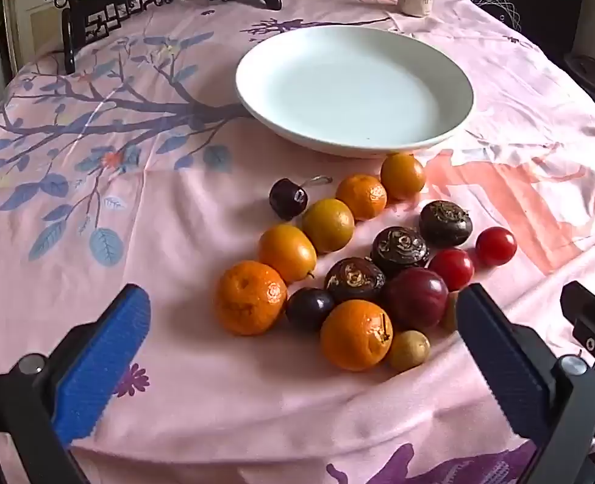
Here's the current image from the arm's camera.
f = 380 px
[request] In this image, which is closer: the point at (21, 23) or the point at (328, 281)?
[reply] Pretty sure it's the point at (328, 281).
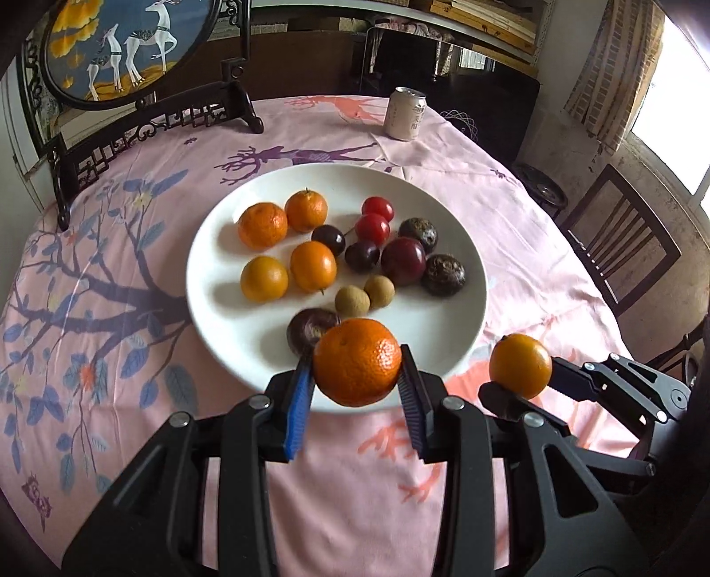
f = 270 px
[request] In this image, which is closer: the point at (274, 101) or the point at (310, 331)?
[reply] Pretty sure it's the point at (310, 331).
